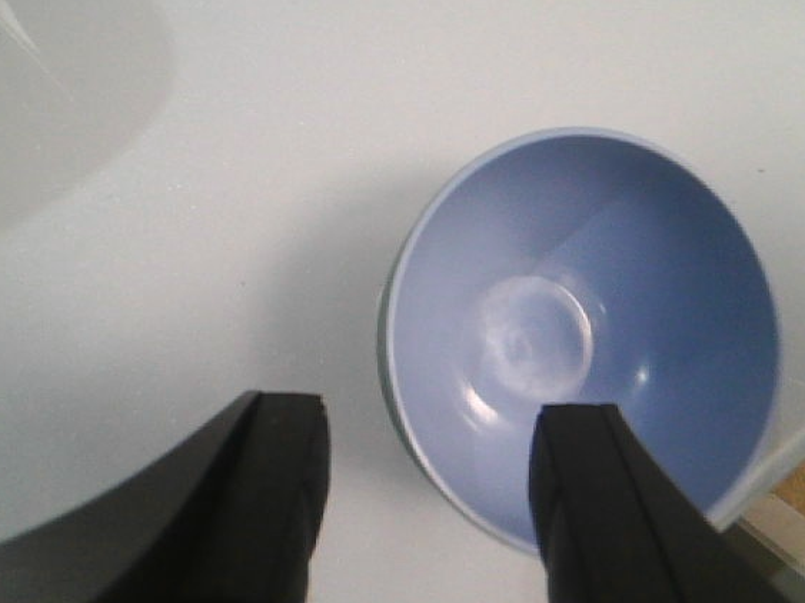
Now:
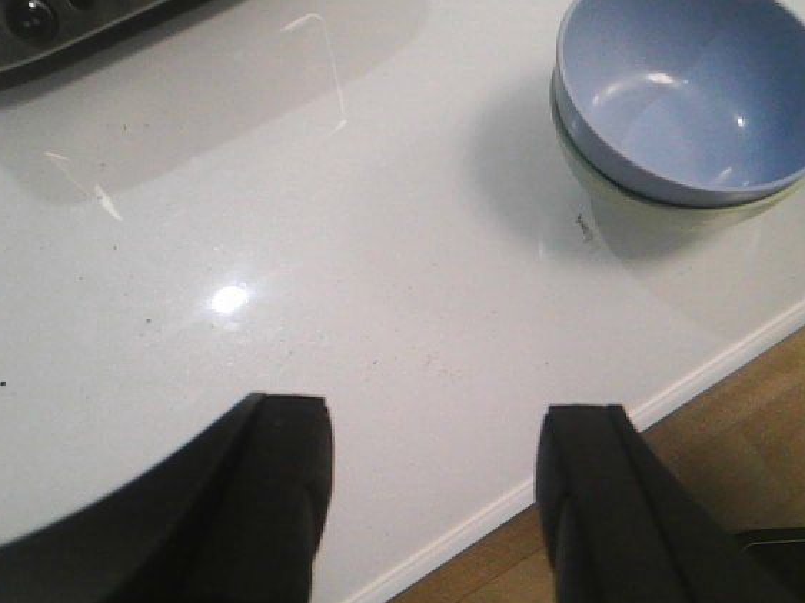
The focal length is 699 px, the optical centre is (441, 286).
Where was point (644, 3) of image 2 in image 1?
[510, 170]
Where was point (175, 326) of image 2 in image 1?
out of view
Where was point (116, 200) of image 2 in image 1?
out of view
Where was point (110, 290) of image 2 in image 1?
out of view
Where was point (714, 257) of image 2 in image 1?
hidden
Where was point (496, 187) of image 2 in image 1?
hidden
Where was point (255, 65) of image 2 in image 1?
out of view
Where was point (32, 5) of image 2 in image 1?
out of view
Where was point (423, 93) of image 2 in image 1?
[176, 232]
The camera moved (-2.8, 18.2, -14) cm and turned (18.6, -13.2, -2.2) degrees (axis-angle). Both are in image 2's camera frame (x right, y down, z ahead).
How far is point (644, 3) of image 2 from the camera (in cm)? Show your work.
Match in image 1: (510, 170)
Lens distortion: small
Without the rotation = (510, 170) rotated by (-18.6, 13.2, 2.2) degrees = (681, 406)
Parallax in y = 406 - 3 = 403 px
Pixels from centre = 406 - 286 = 120 px
Depth = (focal length · move down - pixels from centre · move ahead) / parallax = (699 · 18.2 - 120 · (-14)) / 403 = (12721.8 - (-1680)) / 403 = 14401.8 / 403 = 35.7 cm
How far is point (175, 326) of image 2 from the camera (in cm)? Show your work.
Match in image 1: out of view, so can't triangulate
Estimated depth ≈ 36.6 cm
